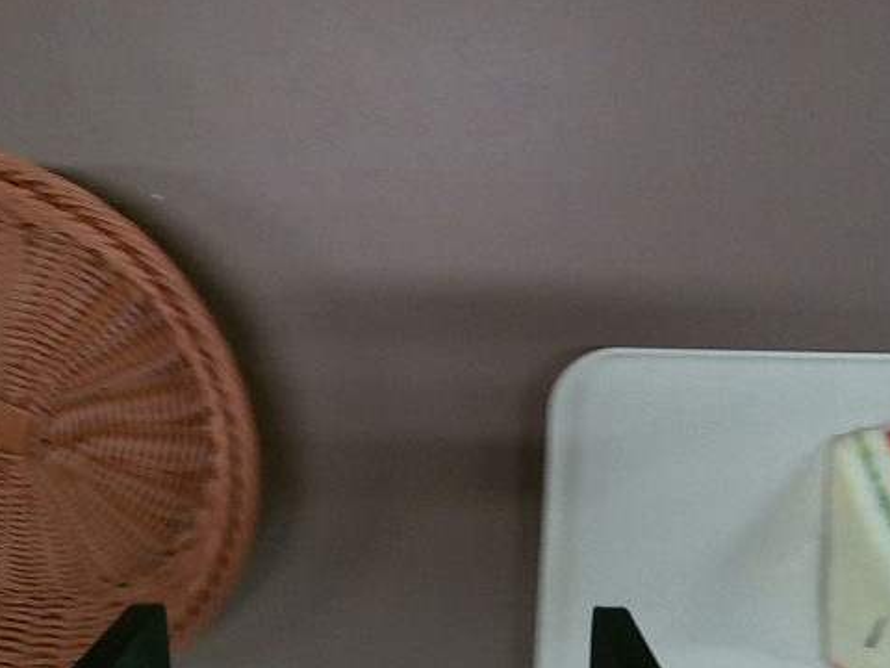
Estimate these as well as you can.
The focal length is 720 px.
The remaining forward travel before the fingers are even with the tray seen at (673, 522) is 23.3 cm.
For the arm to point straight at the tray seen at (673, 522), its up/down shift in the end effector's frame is 6.5 cm down.
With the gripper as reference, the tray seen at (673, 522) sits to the right.
